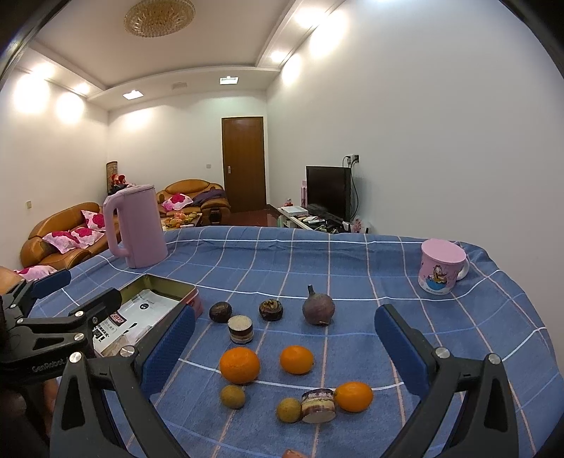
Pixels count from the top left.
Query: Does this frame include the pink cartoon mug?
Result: yes
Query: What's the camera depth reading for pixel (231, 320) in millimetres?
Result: Looks like 283 mm.
